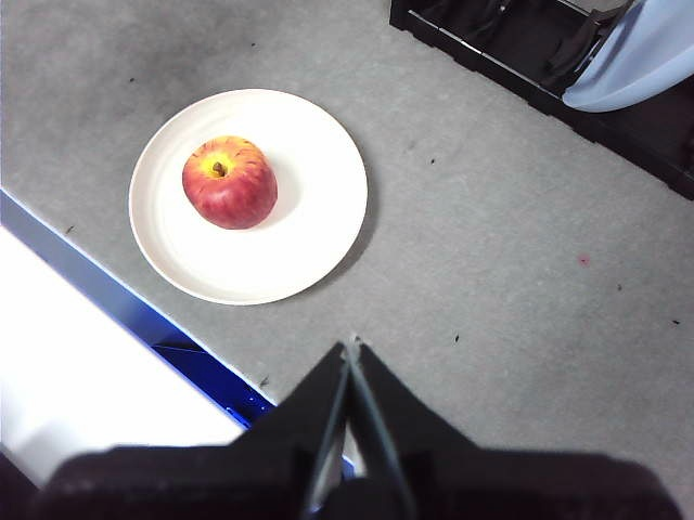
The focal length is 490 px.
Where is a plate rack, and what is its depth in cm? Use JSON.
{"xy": [511, 49], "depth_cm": 49.1}
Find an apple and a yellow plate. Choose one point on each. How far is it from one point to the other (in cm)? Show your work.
Apple: pixel (228, 182), depth ≈ 37.0 cm
Yellow plate: pixel (309, 232), depth ≈ 43.0 cm
Offset in the image plane ≈ 6.6 cm
Depth offset = 43.0 - 37.0 = 6.0 cm
Straight-line distance = √(offset in the image plane² + depth offset²) = √(6.6² + 6.0²) = 8.9 cm
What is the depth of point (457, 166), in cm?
45.7
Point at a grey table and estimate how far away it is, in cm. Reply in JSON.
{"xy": [489, 272], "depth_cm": 42.7}
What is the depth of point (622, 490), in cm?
5.3
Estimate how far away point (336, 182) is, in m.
0.44
